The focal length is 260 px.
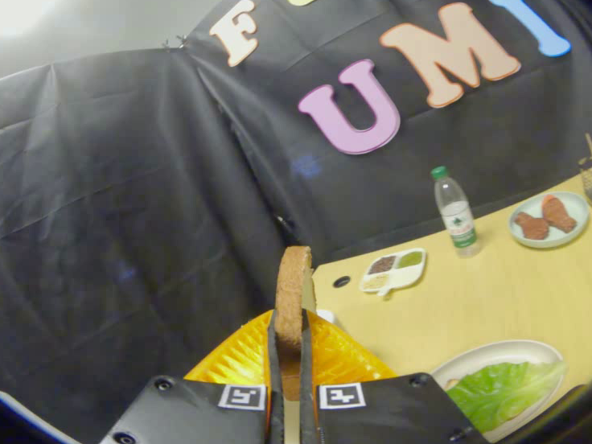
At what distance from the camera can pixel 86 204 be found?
592 millimetres

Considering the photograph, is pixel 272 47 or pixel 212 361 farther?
pixel 272 47

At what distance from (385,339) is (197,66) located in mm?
1457

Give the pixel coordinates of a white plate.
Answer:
(495, 354)

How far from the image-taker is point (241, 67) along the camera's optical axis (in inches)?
37.67

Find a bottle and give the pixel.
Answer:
(455, 213)

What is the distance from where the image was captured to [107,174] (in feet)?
2.19

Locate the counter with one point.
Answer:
[528,289]

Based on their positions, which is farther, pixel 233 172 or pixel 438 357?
pixel 233 172

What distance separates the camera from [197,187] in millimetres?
913

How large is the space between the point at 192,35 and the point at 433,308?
5.382ft

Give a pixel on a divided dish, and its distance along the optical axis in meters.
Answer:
(392, 270), 0.646 meters

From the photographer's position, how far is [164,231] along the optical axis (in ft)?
2.53

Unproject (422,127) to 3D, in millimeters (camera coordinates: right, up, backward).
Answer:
(417, 350, -742)

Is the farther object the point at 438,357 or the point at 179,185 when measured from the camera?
the point at 179,185

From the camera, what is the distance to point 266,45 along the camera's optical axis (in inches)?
33.31

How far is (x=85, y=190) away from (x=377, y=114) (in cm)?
98.4

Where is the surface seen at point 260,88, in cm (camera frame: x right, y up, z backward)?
(-15.0, 64.3, -96.9)

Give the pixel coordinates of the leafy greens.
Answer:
(499, 390)

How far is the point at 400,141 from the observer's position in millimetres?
807

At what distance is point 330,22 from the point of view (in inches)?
26.72

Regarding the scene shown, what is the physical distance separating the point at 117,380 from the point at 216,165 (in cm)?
94.8
